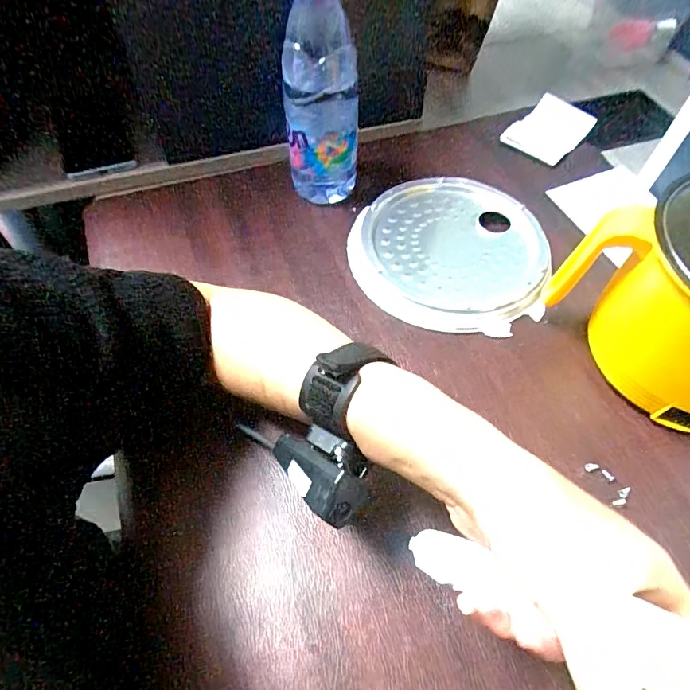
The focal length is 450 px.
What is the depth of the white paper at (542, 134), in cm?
55.0
